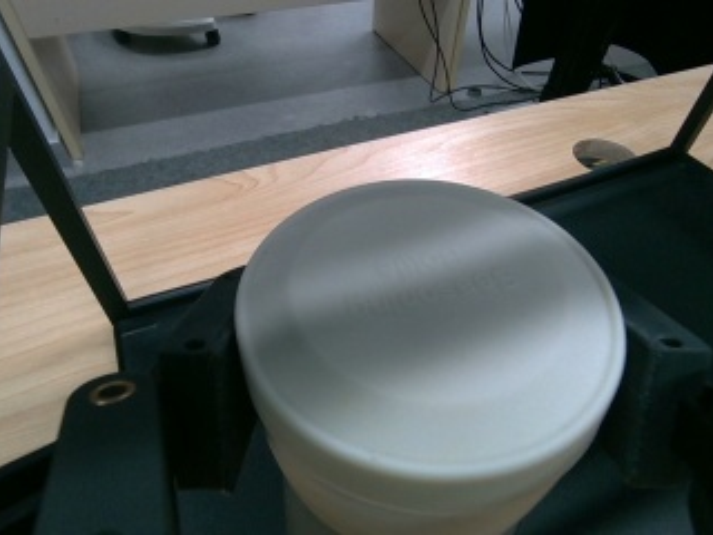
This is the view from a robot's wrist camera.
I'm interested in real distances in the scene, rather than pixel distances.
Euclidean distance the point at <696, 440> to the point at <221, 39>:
7.7 ft
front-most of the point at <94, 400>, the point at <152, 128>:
The point at <94, 400>
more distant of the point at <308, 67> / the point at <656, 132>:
The point at <308, 67>
